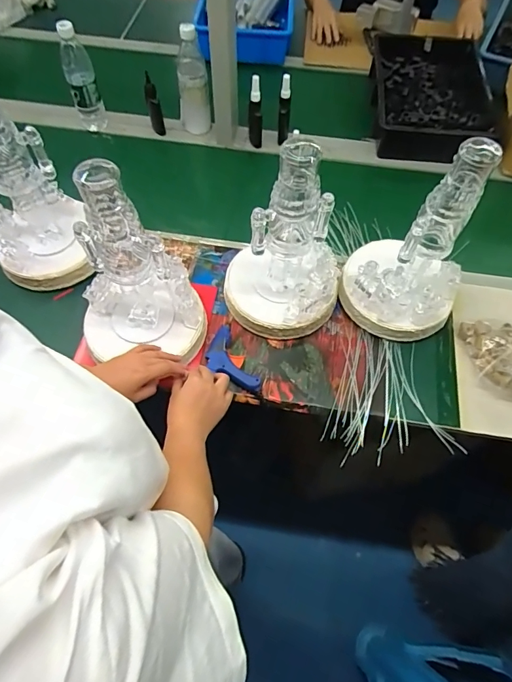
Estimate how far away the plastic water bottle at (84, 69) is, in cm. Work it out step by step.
Endpoints: (61, 20), (98, 131)
Physical size ≈ 27.2 cm
Size in pixels = √((98 − 61)² + (131 − 20)²) = 117 px
Focal length ≈ 430 px
Depth = focal length × physical size ÷ size in pixels = 430 × 27.2 ÷ 117 = 100.0 cm
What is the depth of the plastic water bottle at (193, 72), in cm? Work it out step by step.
Endpoints: (187, 22), (197, 135)
Physical size ≈ 26.6 cm
Size in pixels = √((197 − 187)² + (135 − 22)²) = 113 px
Depth = focal length × physical size ÷ size in pixels = 430 × 26.6 ÷ 113 = 101.2 cm
